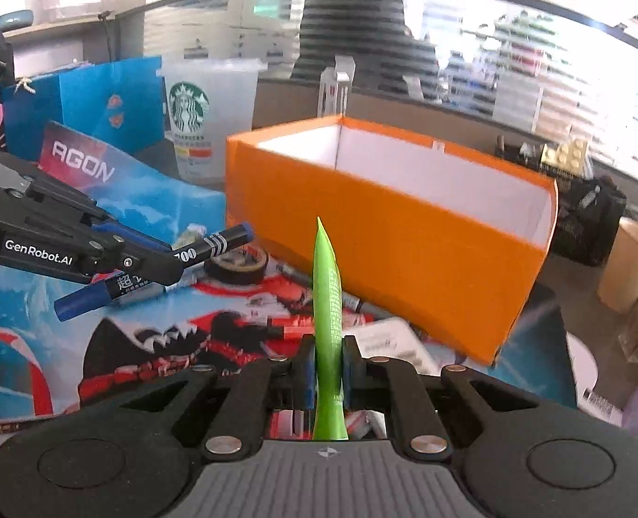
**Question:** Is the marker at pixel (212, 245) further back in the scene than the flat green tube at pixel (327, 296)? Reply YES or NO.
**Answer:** YES.

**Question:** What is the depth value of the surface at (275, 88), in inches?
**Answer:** 24.5 in.

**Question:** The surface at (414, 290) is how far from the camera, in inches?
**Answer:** 9.5 in.

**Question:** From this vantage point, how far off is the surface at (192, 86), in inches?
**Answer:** 15.4 in.

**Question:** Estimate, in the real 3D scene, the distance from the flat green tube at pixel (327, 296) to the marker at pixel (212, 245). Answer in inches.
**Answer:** 4.5 in.

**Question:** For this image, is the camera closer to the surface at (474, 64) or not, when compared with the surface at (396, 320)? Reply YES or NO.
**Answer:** NO.

